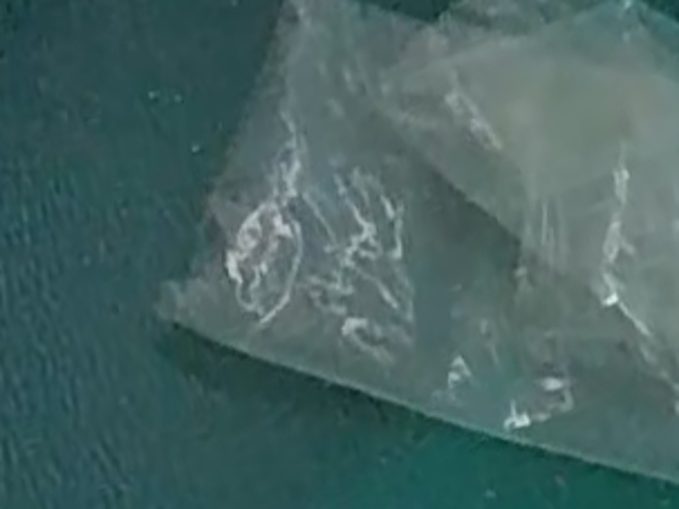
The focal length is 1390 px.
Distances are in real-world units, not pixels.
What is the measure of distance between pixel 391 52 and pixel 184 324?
0.092 m

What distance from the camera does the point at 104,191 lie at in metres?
0.312

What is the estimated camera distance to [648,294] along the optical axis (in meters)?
0.299

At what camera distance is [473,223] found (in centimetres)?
31.0

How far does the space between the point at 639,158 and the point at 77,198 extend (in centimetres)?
12.9

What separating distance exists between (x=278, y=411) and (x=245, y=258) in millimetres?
34

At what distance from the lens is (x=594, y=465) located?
28.0cm

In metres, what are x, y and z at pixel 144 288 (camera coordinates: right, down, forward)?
(-0.041, 0.007, 0.295)

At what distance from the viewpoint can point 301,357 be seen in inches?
11.43

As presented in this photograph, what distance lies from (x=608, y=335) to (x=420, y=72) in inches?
3.16

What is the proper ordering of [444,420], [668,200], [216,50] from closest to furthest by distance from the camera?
[444,420], [668,200], [216,50]

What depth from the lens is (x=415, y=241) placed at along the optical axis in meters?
0.310

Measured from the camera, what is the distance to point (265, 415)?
0.974 ft

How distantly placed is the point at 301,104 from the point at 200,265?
5.5cm

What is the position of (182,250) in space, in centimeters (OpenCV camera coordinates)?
(-3.4, -0.1, 30.2)

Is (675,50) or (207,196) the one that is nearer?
(207,196)

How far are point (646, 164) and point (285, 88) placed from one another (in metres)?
0.088

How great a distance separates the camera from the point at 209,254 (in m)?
0.302

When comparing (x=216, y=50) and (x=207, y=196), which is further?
(x=216, y=50)

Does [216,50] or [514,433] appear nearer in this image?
[514,433]

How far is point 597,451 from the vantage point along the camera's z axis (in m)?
0.281

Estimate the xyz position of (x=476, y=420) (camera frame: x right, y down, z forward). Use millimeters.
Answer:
(28, 34, 285)

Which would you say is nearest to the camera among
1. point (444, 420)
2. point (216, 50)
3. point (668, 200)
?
point (444, 420)
